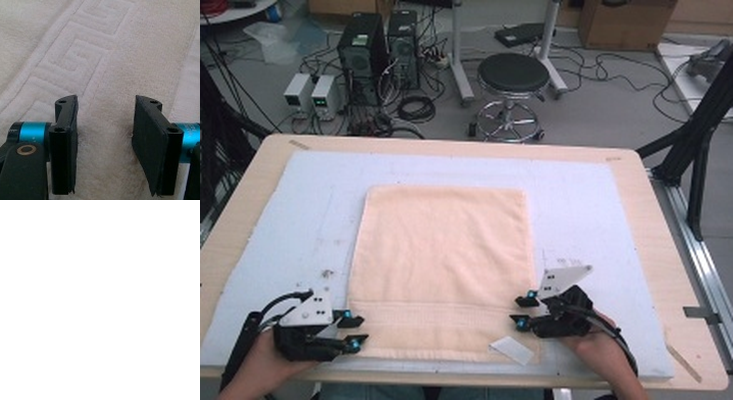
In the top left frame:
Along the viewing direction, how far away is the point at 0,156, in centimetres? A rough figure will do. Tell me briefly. In this image, the depth of the point at 0,156 is roughly 7cm.
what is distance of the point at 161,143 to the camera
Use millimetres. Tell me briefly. Measured from the camera, the point at 161,143 is 73mm away.
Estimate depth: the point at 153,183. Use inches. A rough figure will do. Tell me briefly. The depth of the point at 153,183 is 3in.
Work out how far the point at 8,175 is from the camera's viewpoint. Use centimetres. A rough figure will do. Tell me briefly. The depth of the point at 8,175 is 6cm.
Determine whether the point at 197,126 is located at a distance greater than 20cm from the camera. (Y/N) N.
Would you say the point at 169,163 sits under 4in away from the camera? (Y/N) Y.
